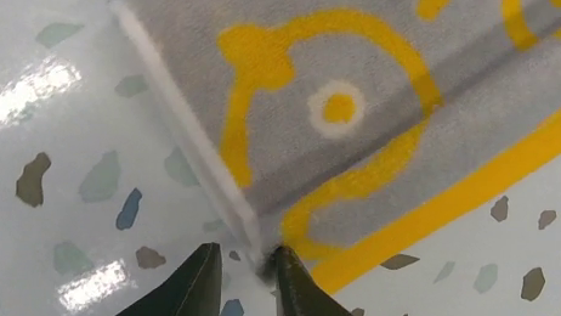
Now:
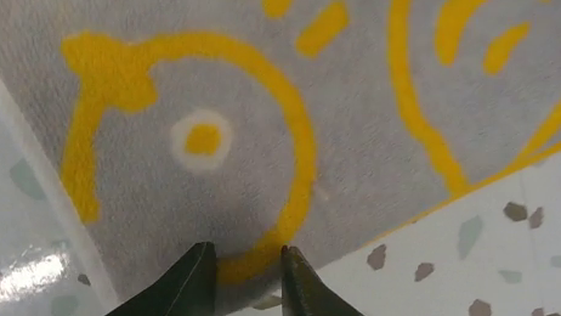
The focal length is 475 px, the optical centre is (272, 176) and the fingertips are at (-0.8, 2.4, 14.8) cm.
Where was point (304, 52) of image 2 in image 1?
[423, 16]
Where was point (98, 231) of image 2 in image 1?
[253, 194]
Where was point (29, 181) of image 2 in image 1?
[182, 170]
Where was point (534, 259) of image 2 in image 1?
out of view
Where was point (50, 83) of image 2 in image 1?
[211, 74]
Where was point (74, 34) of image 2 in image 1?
[227, 28]
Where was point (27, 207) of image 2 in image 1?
[181, 194]
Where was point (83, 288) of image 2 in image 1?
[233, 264]
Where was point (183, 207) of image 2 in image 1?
[326, 169]
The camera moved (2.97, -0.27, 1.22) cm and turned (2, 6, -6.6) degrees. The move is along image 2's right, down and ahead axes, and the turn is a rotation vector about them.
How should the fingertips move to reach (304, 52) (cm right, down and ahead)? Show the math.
In image 1: (423, 16)
Lens distortion: small
Corrected for the turn = (423, 16) rotated by (-2, -6, 6.6) degrees = (384, 53)
Disparity in x = 384 - 304 = 80 px
Pixels from centre = 384 - 272 = 112 px
Depth = (focal length * move right - pixels from centre * move ahead) / disparity = (475 * 2.97 - 112 * 1.22) / 80 = (1410.75 - 136.64) / 80 = 1274.11 / 80 = 15.9 cm
Right of the camera = (x - centre x) * depth / focal length = (304 - 272) * 15.9 / 475 = 1.1 cm
Down from the camera = (y - centre y) * depth / focal length = (52 - 176) * 15.9 / 475 = -4.2 cm
Offset = (right, down, depth) - fingertips = (1.1, -4.2, 15.9) - (-0.8, 2.4, 14.8) = (1.9, -6.6, 1.1) cm
Would the fingertips close on that exact spot? no
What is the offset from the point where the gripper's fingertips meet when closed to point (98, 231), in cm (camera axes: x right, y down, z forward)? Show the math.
In image 1: (253, 194)
Lens distortion: small
Corrected for the turn = (253, 194) rotated by (-2, -6, 6.6) degrees = (200, 206)
Disparity in x = 200 - 98 = 102 px
Pixels from centre = 200 - 272 = -72 px
Depth = (focal length * move right - pixels from centre * move ahead) / disparity = (475 * 2.97 - (-72) * 1.22) / 102 = (1410.75 - (-87.84)) / 102 = 1498.59 / 102 = 14.7 cm
Right of the camera = (x - centre x) * depth / focal length = (98 - 272) * 14.7 / 475 = -5.4 cm
Down from the camera = (y - centre y) * depth / focal length = (231 - 176) * 14.7 / 475 = 1.7 cm
Offset = (right, down, depth) - fingertips = (-5.4, 1.7, 14.7) - (-0.8, 2.4, 14.8) = (-4.6, -0.7, -0.1) cm
Would the fingertips close on that exact spot? maybe
